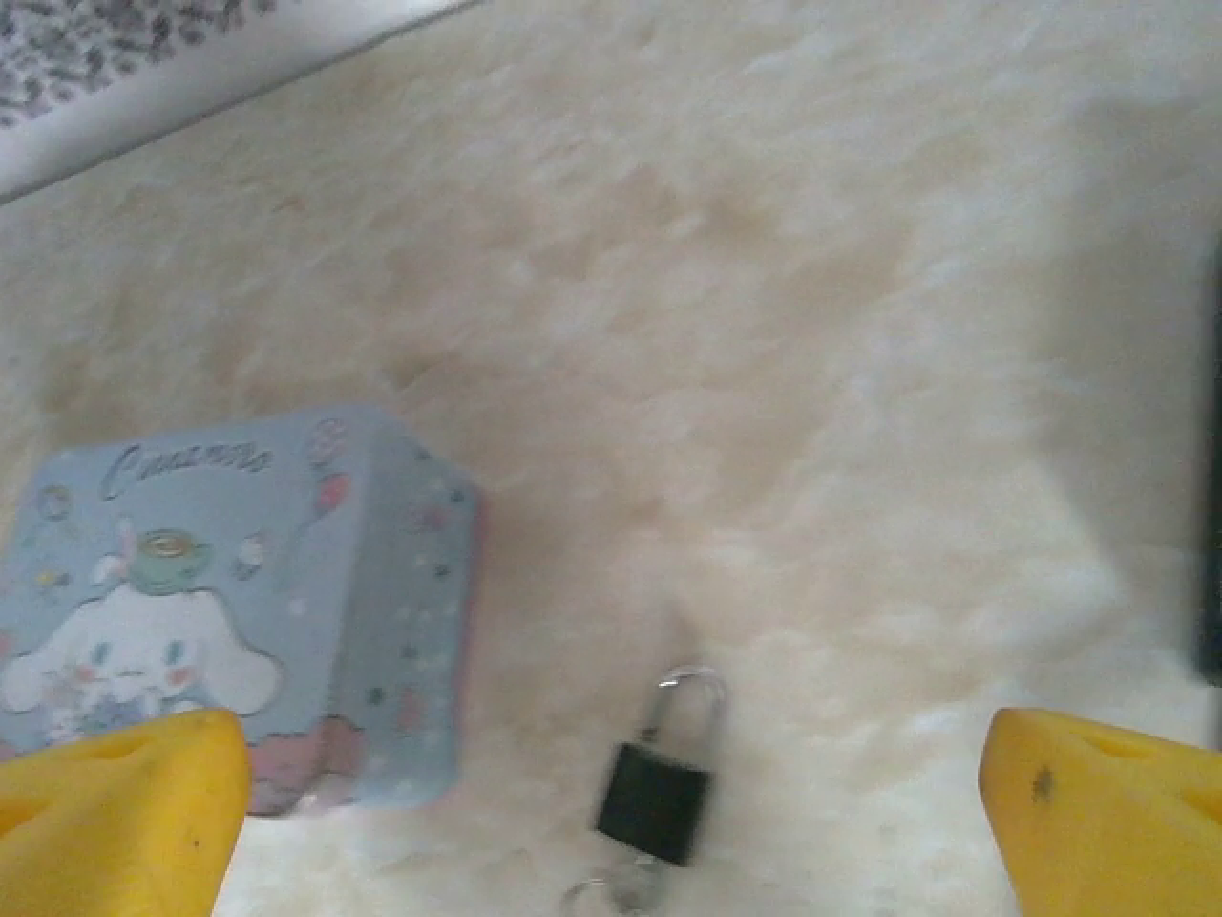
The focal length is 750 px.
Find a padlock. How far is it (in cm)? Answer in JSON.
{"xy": [655, 797], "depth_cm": 22.9}
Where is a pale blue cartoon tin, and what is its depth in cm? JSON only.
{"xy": [273, 568], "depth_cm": 23.8}
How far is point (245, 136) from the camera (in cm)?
48.8
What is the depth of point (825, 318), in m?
0.285
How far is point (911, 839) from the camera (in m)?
0.212
